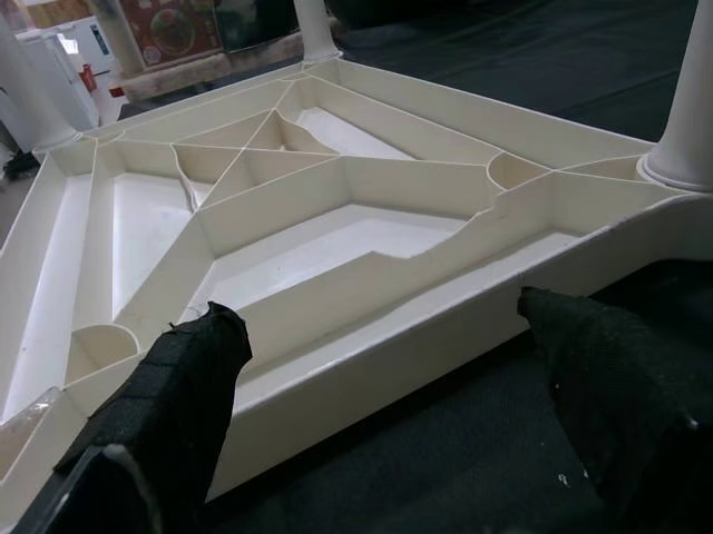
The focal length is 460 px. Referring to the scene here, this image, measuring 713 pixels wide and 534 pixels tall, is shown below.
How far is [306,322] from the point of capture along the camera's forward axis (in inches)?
6.68

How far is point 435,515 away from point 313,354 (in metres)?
0.07

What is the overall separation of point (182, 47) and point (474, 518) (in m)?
1.05

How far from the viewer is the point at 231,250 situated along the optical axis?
0.800 ft

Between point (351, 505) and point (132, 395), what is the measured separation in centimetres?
10.1

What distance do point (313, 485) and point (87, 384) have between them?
0.08m

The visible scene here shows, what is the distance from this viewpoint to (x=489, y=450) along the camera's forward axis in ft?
0.48

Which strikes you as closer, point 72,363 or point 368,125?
point 72,363

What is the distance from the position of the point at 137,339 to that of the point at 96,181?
21.9 cm

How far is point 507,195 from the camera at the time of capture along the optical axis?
0.609 ft

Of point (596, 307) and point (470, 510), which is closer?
point (596, 307)

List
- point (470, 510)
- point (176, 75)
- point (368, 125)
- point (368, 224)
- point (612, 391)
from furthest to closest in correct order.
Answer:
point (176, 75), point (368, 125), point (368, 224), point (470, 510), point (612, 391)

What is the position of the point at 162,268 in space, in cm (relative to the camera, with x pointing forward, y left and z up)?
(19.9, 8.9, 0.1)

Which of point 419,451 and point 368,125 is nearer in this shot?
point 419,451

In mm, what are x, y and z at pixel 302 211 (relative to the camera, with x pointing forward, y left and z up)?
(252, 33, 32)

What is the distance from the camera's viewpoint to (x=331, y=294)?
169 millimetres

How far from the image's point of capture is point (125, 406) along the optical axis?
64 millimetres

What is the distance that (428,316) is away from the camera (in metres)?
0.14

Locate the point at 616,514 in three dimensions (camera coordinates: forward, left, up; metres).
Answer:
(0.069, -0.040, -0.038)

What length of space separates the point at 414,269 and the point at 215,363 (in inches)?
4.17

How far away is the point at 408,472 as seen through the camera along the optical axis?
0.484 ft

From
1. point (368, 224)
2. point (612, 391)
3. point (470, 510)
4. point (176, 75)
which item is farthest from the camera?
point (176, 75)

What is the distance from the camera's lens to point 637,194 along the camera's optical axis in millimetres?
164
